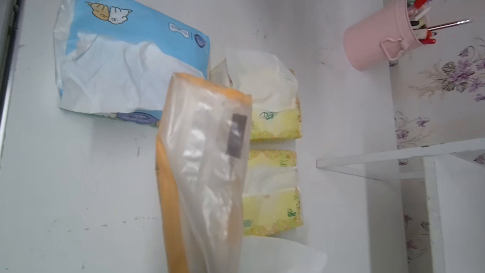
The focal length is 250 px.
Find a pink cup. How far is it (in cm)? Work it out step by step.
Position in the image: (378, 39)
Edges: (370, 15), (394, 59)
Apparent span = sqrt((394 - 370)^2 + (59 - 15)^2) = 50 px
Physical span ≈ 9.1 cm
Depth = focal length * physical span / apparent span = 250 * 9.1 / 50 = 45.5 cm
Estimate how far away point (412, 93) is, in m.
0.614
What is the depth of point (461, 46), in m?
0.542
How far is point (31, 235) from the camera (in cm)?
22.3
